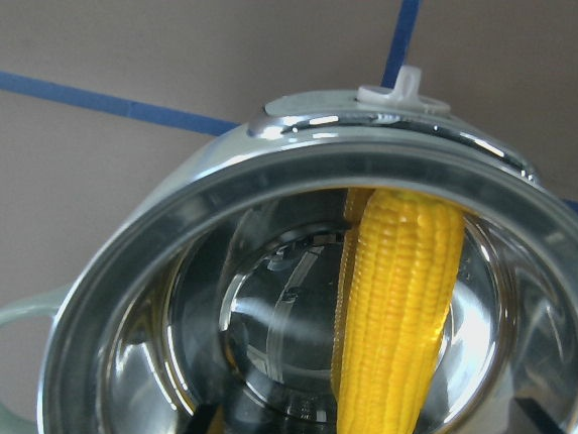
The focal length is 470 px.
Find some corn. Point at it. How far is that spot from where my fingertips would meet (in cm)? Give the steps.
Where the fingertips would meet: pixel (361, 411), depth ≈ 16.0 cm
Corn: pixel (411, 232), depth ≈ 19.2 cm
Forward = object depth − fingertip depth = 19.2 − 16.0 = 3.2 cm
Right of the fingertips ≈ 2.3 cm
Down from the fingertips ≈ -6.2 cm
Straight-line distance = √(forward² + right² + down²) = √(3.2² + 2.3² + (-6.2)²) = 7.3 cm
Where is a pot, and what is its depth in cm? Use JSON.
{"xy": [240, 262], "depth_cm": 24.6}
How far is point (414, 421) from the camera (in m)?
0.233
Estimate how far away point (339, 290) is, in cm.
24.9
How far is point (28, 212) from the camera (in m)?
0.277
